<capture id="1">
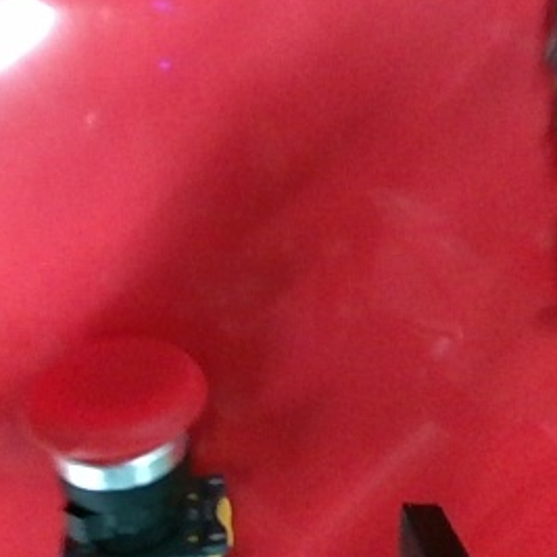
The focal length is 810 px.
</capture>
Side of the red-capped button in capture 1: left.
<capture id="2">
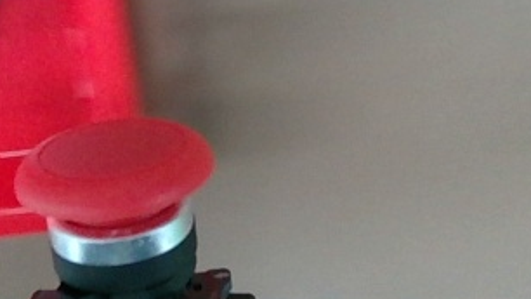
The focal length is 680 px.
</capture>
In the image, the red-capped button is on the left.
